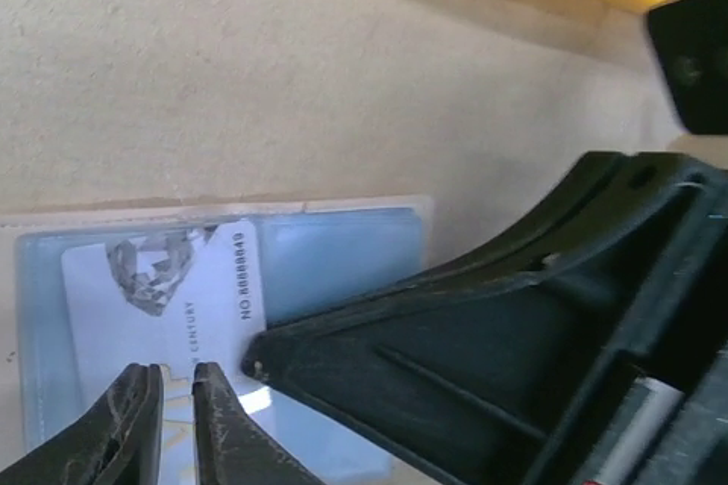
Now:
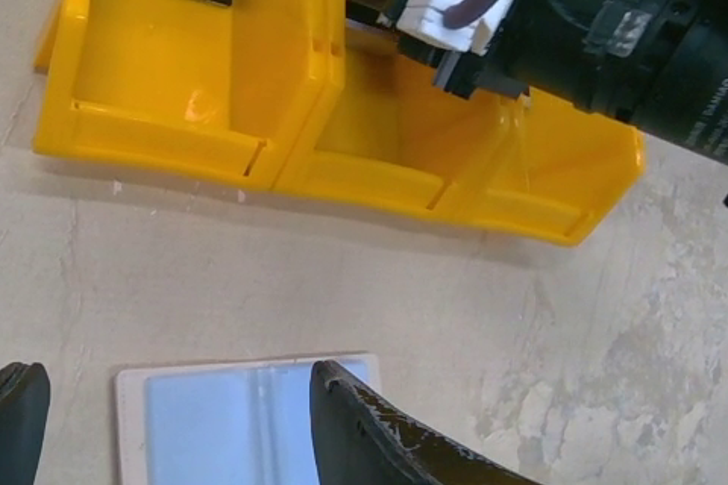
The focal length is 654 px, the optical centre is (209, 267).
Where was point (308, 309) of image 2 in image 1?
[300, 123]
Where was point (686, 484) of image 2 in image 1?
hidden
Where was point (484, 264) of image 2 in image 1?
[590, 67]
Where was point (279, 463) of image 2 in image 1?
hidden
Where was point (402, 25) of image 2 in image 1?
moved
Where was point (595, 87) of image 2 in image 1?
moved
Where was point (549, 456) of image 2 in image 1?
hidden
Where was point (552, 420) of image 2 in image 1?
hidden
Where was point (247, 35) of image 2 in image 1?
out of view
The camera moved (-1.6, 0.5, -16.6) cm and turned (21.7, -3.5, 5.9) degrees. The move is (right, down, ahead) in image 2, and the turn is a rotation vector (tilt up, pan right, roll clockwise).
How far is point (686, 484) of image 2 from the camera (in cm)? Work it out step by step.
Match in image 1: hidden, so can't triangulate
Estimated depth ≈ 49.2 cm
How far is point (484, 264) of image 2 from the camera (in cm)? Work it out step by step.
Match in image 1: (590, 67)
Lens distortion: small
Without the rotation = (590, 67) rotated by (-21.7, 3.5, -5.9) degrees = (614, 279)
Shift in x = 614 − 484 = 130 px
Pixels from centre = 614 − 209 = 405 px
Depth = (focal length × move right − pixels from centre × move ahead) ÷ shift = (654 × (-1.6) − 405 × (-16.6)) ÷ 130 = (-1046.4 − (-6723)) ÷ 130 = 5676.6 ÷ 130 = 43.7 cm
